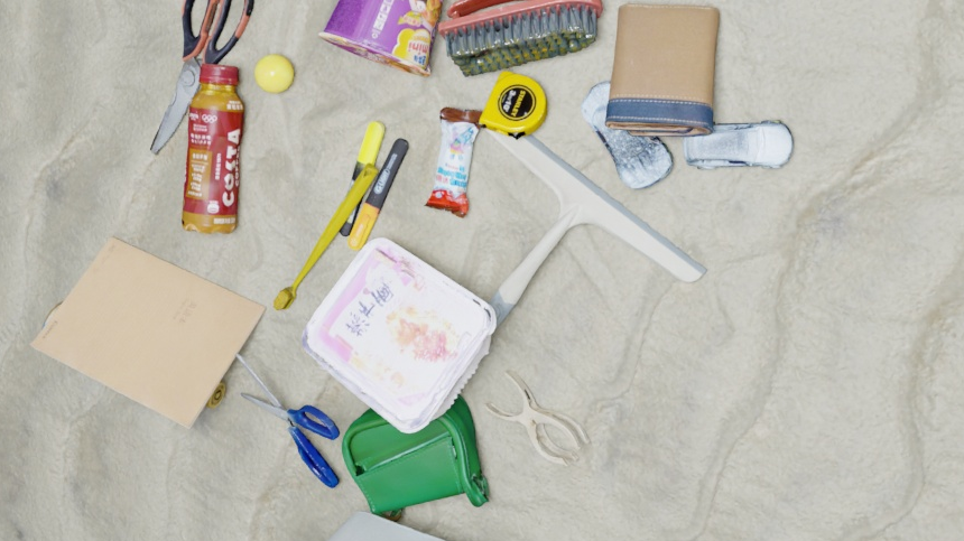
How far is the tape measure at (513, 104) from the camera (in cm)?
96.0
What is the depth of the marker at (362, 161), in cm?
103.7
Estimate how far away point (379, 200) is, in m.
1.02
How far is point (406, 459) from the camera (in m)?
0.97
